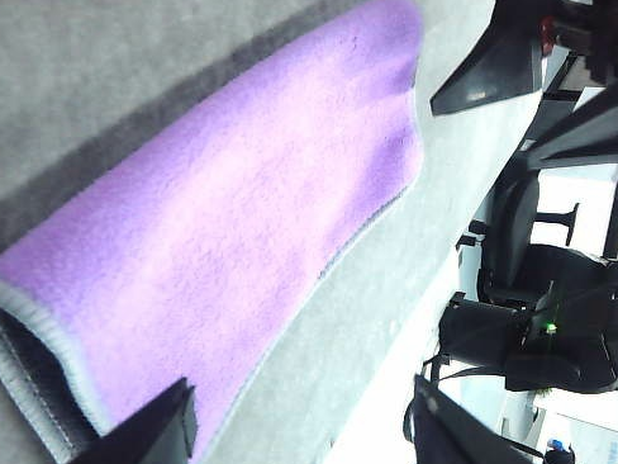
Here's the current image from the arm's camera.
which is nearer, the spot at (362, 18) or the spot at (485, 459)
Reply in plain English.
The nearer one is the spot at (485, 459).

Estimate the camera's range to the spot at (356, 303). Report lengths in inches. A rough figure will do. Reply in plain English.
Somewhere near 14 inches.

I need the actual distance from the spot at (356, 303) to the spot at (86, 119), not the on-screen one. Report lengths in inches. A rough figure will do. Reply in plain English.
Just about 9 inches.

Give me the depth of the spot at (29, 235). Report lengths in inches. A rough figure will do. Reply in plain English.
Its depth is about 6 inches.

